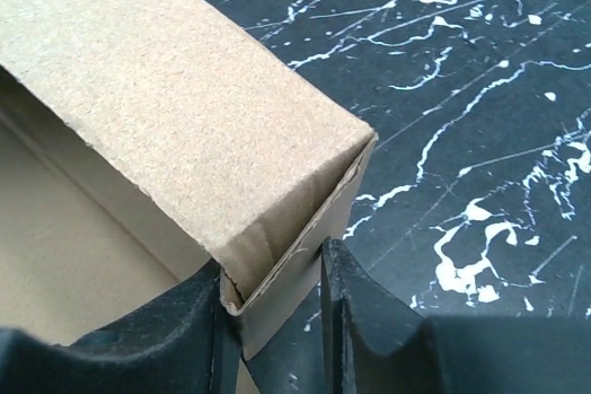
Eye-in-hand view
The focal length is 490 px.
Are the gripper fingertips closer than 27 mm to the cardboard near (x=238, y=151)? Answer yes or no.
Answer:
no
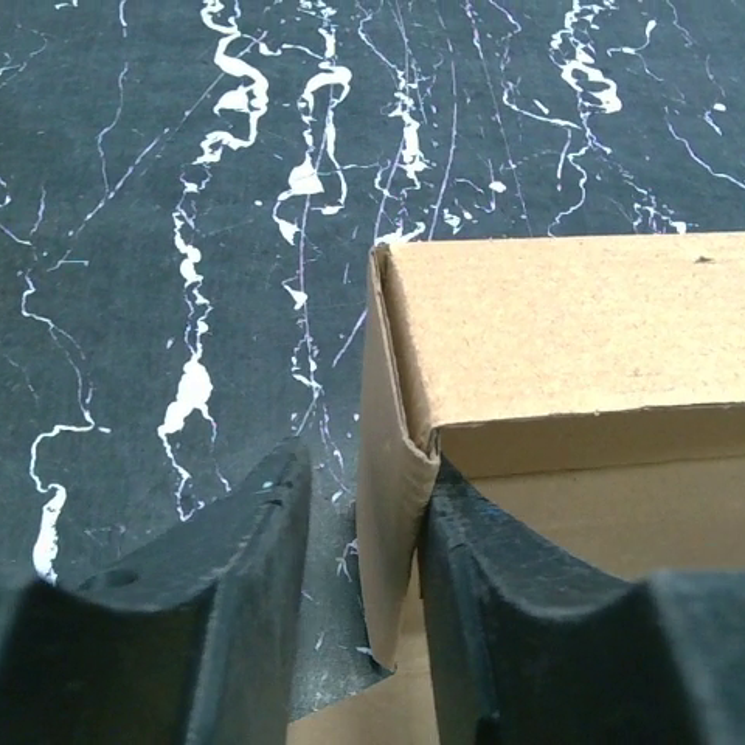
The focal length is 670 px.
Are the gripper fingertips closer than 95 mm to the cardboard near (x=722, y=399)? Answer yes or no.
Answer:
yes
